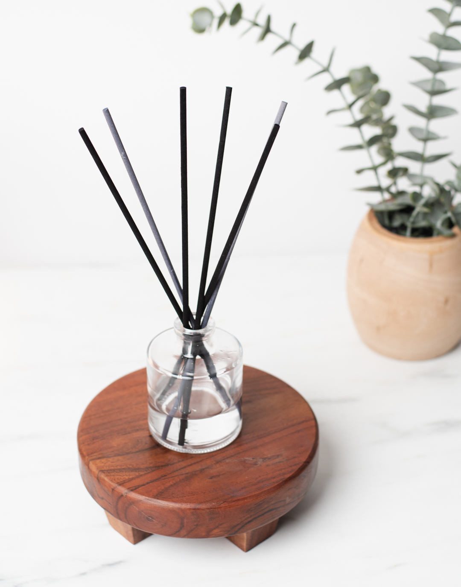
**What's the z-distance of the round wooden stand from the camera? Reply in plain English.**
The round wooden stand sits about 63.5 cm away.

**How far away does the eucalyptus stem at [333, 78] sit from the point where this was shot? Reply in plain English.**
I'd estimate 81.1 cm.

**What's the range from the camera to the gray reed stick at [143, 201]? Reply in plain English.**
Depth: 62.0 cm.

